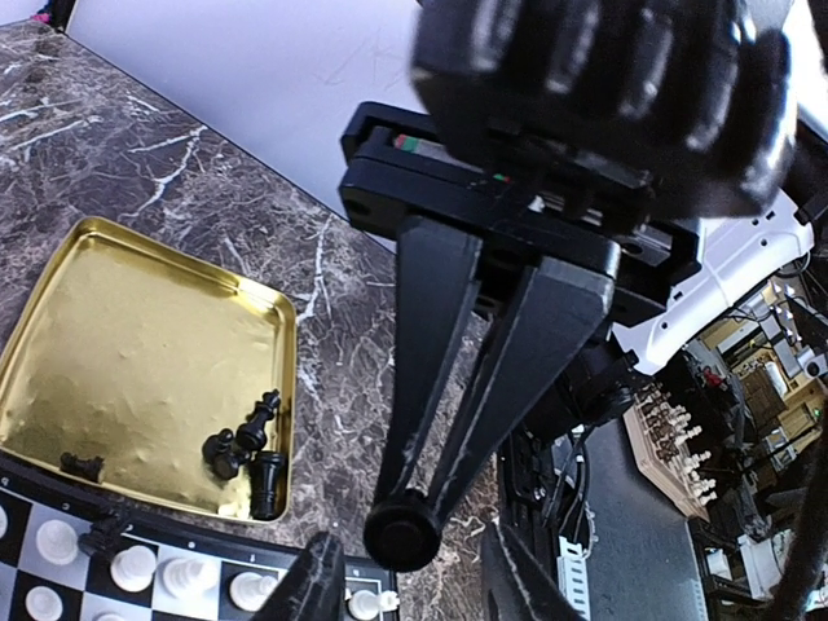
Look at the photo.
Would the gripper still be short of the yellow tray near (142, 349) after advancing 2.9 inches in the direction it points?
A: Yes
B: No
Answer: A
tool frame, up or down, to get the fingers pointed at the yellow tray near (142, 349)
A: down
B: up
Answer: A
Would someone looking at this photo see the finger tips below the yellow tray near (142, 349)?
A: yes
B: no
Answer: A
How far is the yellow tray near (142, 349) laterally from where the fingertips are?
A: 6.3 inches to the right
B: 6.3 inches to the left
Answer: B
